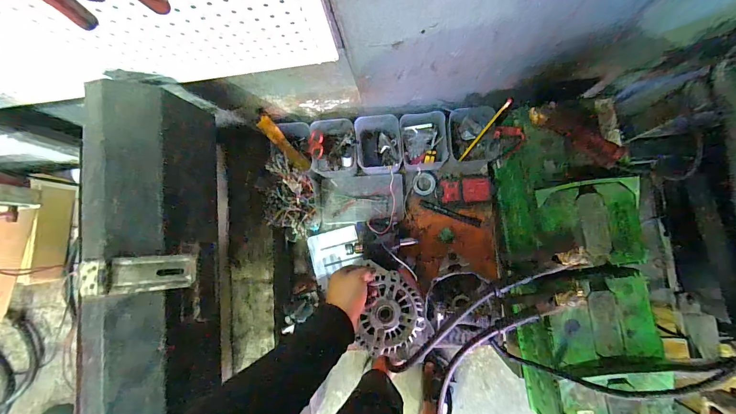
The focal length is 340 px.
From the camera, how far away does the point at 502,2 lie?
0.39 m

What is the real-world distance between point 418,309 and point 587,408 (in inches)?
11.88

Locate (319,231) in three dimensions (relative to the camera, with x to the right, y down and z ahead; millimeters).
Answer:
(-107, 54, 750)

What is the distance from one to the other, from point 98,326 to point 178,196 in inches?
6.40

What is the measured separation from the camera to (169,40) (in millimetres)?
360

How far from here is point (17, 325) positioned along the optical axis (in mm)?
710

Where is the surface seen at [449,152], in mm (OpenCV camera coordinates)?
(163, -110, 687)

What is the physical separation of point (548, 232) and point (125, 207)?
0.61m

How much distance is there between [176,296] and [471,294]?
49.8cm

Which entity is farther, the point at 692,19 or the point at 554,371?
the point at 554,371

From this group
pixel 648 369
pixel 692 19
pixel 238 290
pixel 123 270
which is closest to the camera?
pixel 123 270

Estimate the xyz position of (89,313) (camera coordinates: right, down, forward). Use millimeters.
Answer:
(-291, 111, 357)

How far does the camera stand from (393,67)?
0.51 metres

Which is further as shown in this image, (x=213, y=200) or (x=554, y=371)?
(x=554, y=371)

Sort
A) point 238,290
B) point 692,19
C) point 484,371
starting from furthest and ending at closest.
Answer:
point 484,371, point 238,290, point 692,19

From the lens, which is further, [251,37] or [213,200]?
[213,200]

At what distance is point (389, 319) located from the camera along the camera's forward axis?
58.8 cm

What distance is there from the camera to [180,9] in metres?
0.32

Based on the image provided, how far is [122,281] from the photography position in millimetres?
371

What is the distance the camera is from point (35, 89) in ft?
1.54

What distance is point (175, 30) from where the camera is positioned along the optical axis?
0.35 m

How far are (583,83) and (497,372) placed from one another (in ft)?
3.04

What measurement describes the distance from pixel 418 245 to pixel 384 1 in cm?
47.8
